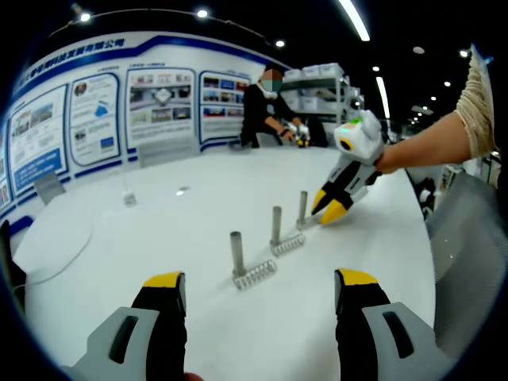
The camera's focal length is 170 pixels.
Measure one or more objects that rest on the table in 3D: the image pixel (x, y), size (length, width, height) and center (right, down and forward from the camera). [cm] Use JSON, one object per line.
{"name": "metal rod", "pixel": [239, 270], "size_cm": [1.2, 0.7, 5.9], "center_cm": [-1.7, 7.3, 17.3]}

